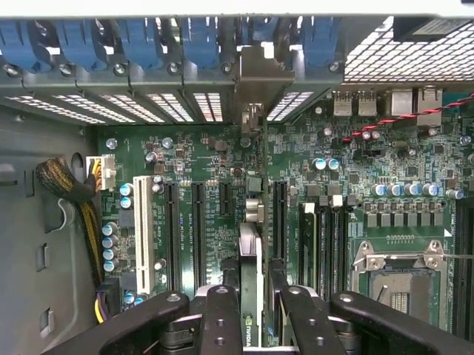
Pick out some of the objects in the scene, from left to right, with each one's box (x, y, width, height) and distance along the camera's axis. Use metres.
black cable bundle: [36, 157, 68, 129]; 0.151 m
green motherboard: [98, 99, 376, 232]; 0.219 m

